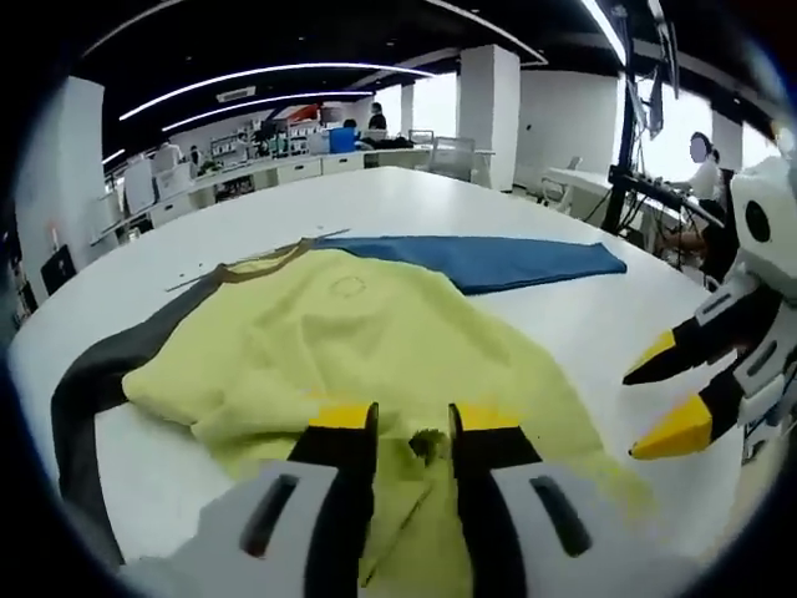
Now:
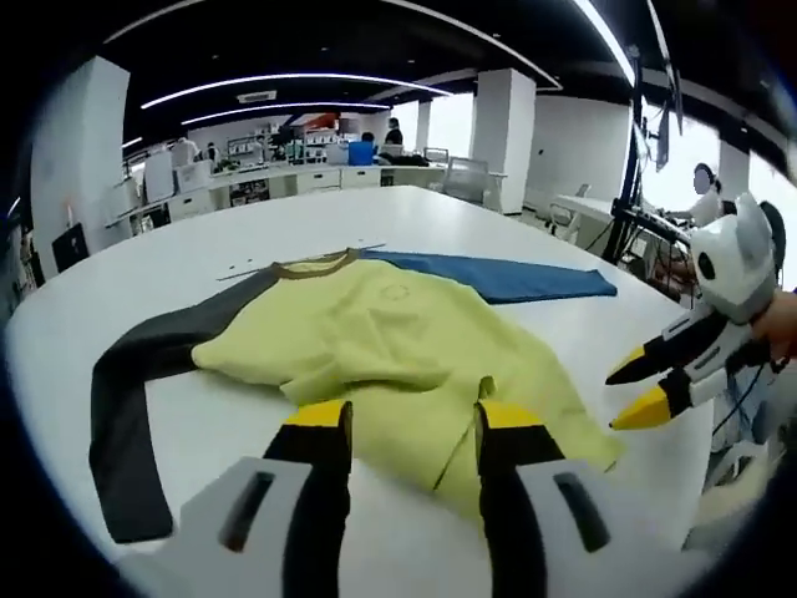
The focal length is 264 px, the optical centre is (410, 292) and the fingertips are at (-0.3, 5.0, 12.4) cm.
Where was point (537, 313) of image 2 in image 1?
[529, 302]
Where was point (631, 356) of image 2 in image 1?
[658, 348]
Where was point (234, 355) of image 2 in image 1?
[152, 387]
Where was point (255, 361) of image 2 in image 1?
[168, 395]
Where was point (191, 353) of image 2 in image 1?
[122, 382]
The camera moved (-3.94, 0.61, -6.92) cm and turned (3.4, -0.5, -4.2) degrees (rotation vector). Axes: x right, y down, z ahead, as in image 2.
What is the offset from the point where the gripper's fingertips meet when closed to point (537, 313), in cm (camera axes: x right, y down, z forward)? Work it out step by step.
Same point in image 1: (529, 302)
Lens distortion: small
Without the rotation = (529, 302) rotated by (-3.4, 0.5, 4.2) degrees = (531, 327)
Disparity in y = 327 − 313 = 14 px
Pixels from centre = 327 − 292 = 35 px
Depth = (focal length × move down − pixels from centre × move ahead) / disparity = (264 × 0.61 − 35 × (-6.92)) / 14 = (161.04 − (-242.2)) / 14 = 403.24 / 14 = 28.8 cm
Right of the camera ≈ 15.2 cm
Down from the camera ≈ 2.5 cm
From the fingertips = (right, down, depth) − fingertips = (15.2, 2.5, 28.8) − (-0.3, 5.0, 12.4) = (15.5, -2.5, 16.4) cm
Would the fingertips close on that exact spot? no
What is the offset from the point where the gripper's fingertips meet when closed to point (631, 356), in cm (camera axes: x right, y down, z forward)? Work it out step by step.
Same point in image 1: (658, 348)
Lens distortion: too large to triangulate
Depth ≈ 17.6 cm
Right of the camera ≈ 20.9 cm
Down from the camera ≈ 6.1 cm
From the fingertips = (right, down, depth) − fingertips = (20.9, 6.1, 17.6) − (-0.3, 5.0, 12.4) = (21.2, 1.1, 5.2) cm
Would the fingertips close on that exact spot? no
